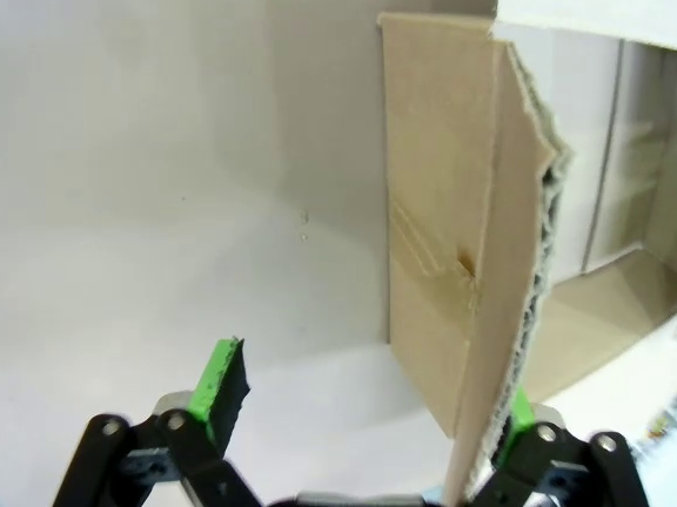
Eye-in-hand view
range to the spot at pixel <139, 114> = 197 mm.
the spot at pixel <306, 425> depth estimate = 368 mm.
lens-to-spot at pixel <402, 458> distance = 462 mm.
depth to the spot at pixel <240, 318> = 284 mm.
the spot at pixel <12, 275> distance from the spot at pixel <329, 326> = 225 mm.
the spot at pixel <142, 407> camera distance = 294 mm.
